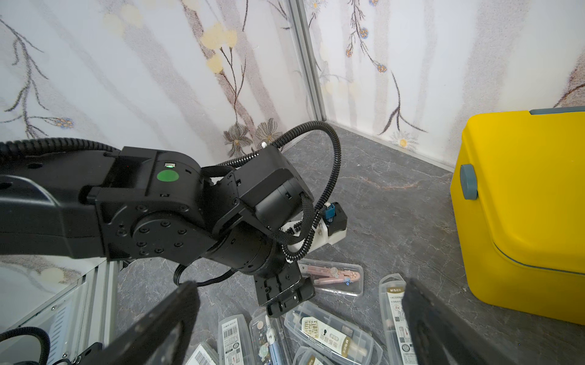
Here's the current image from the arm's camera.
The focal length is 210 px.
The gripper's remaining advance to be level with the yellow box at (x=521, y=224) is 10.0 cm.
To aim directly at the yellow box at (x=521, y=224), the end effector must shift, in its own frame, down.
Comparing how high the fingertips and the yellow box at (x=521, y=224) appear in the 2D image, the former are lower.
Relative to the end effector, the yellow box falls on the right.
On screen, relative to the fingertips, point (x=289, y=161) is higher.
